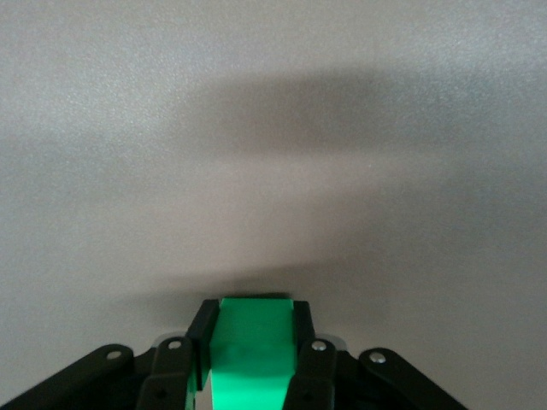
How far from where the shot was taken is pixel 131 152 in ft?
0.453

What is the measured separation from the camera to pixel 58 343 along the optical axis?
0.538 feet

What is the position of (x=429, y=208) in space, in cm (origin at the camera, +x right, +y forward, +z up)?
(6.8, 14.6, 0.0)

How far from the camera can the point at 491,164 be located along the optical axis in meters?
0.140

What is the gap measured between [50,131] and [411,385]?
0.161 meters

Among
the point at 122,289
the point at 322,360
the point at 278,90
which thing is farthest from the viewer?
the point at 122,289

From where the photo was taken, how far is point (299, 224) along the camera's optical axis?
5.79 inches

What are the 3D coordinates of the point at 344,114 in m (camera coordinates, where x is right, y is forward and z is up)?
(0.028, 0.134, 0.038)

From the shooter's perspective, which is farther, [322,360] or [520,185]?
[520,185]

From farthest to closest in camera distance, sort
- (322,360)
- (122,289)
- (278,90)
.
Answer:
(122,289) > (278,90) > (322,360)

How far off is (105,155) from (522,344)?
218mm

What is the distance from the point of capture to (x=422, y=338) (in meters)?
0.164

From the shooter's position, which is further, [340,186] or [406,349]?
[406,349]

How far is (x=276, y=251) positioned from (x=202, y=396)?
3.69 inches

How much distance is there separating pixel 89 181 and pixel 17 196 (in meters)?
0.033

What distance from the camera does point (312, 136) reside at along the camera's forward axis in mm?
137

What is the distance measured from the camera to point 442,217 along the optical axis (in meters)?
0.147

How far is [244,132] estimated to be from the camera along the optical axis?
0.136m

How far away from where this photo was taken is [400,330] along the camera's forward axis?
6.41 inches

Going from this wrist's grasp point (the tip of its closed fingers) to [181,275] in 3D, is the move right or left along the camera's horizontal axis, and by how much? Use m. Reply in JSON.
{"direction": "left", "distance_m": 0.034}

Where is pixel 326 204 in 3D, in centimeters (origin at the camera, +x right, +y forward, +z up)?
(2.2, 14.5, 0.2)

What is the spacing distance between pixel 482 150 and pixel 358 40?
6.9 cm

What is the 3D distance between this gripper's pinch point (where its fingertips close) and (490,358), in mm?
121

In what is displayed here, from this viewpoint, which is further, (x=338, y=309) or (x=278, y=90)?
(x=338, y=309)

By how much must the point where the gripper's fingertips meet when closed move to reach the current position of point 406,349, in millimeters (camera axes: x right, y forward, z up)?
(76, 2, -9)

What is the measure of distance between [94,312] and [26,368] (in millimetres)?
51
